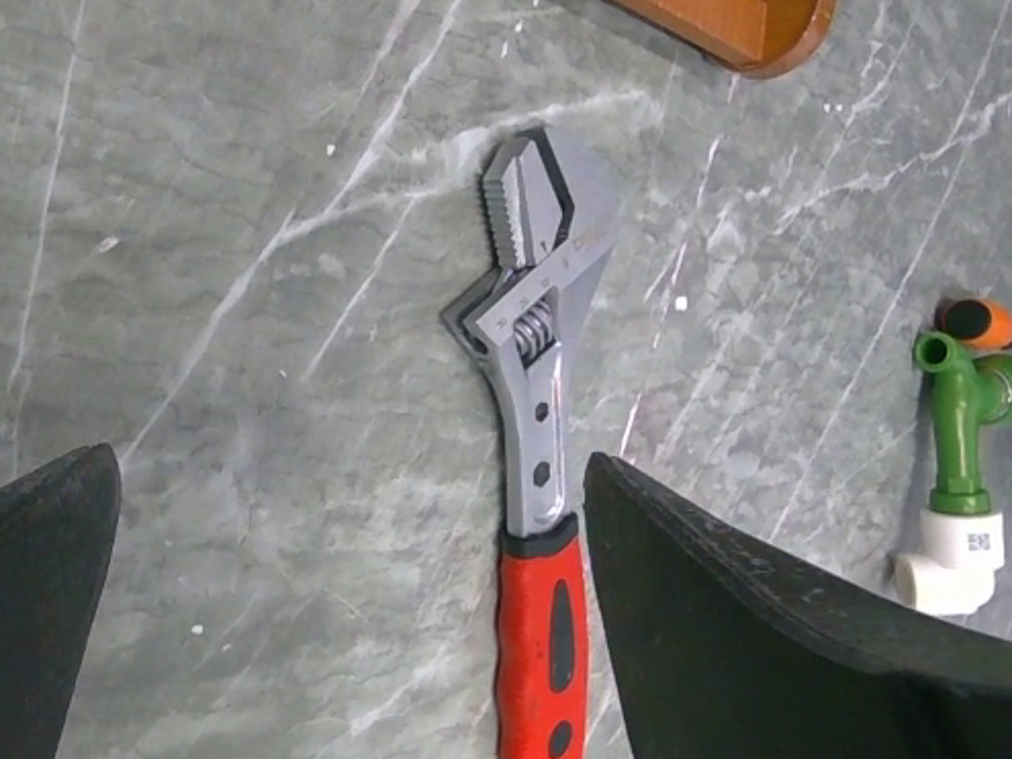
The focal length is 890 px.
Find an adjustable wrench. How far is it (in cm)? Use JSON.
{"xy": [516, 320], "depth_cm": 25.7}
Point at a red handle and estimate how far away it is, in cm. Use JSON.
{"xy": [546, 645], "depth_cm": 28.8}
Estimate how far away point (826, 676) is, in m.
0.07
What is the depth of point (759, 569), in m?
0.09
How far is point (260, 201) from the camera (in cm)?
21.4
